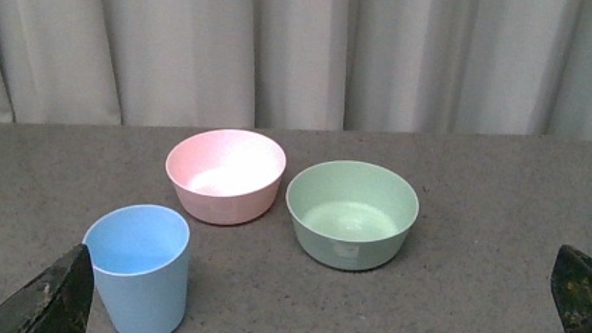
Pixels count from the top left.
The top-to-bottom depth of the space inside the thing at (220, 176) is 4.3 centimetres.
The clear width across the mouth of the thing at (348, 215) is 10.9 centimetres.
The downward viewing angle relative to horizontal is 33 deg.
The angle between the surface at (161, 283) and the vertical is 7 deg.
